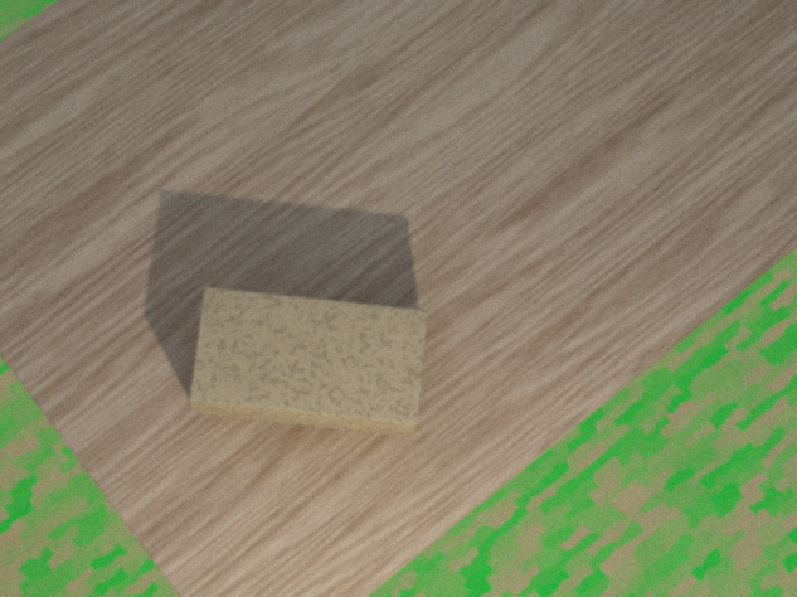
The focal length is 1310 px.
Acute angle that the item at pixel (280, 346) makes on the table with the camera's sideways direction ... 5 degrees
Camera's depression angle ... 75 degrees
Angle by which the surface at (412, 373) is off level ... 0 degrees
